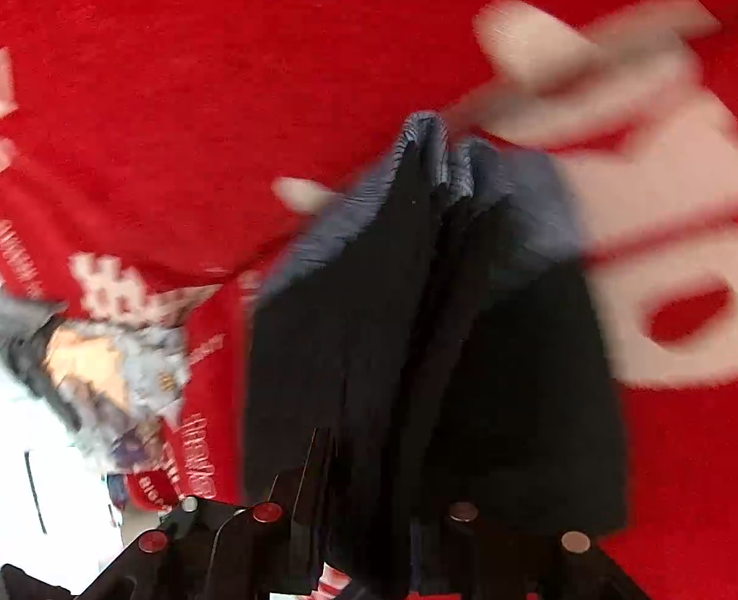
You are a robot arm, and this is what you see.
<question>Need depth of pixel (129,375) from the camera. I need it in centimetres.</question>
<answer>roughly 72 centimetres</answer>
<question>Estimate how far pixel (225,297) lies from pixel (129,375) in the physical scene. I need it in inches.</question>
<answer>roughly 15 inches</answer>
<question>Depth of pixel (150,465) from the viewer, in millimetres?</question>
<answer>roughly 977 millimetres</answer>
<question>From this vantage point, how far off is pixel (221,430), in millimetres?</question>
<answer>roughly 570 millimetres</answer>
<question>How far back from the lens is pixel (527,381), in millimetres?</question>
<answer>roughly 140 millimetres</answer>
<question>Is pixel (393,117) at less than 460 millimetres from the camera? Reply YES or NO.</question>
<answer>YES</answer>
